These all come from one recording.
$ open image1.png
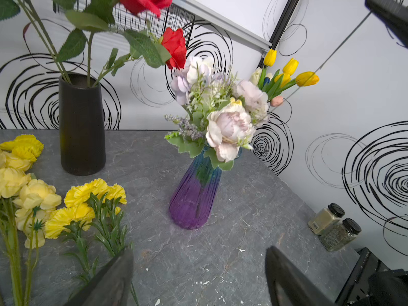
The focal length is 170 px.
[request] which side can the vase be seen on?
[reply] left
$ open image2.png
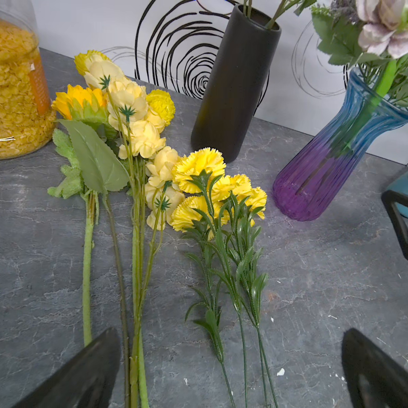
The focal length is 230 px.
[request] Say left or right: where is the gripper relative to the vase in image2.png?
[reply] left
